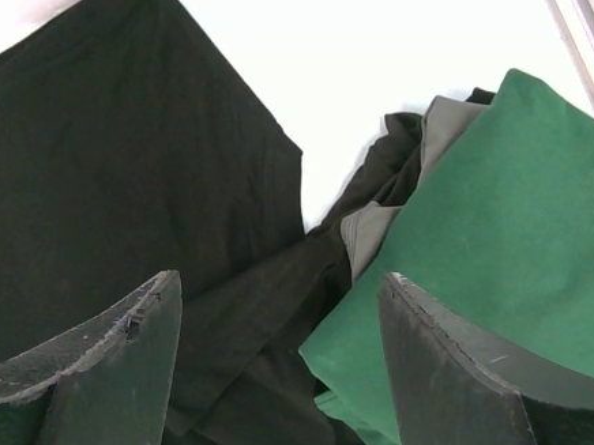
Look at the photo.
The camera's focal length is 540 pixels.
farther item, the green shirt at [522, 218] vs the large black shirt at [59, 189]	large black shirt
